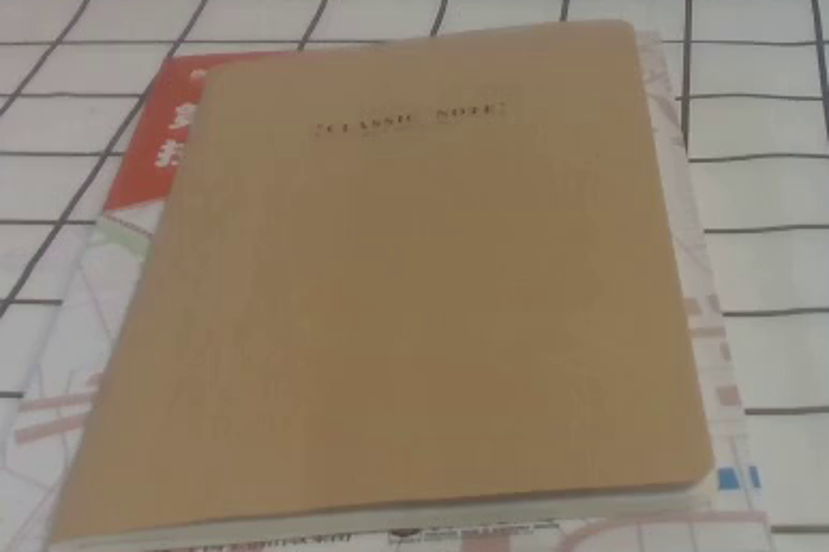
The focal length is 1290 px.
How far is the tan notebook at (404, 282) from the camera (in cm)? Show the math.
True span ~ 14.3 cm
Opposite edges: (132, 304), (674, 262)
Span in pixels = sqrt((674 - 132)**2 + (304 - 262)**2) = 544 px
Distance = focal length * true span / span in pixels = 1290 * 14.3 / 544 = 33.9 cm
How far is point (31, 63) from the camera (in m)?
0.51
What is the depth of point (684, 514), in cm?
28.4
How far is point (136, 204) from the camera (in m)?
0.39
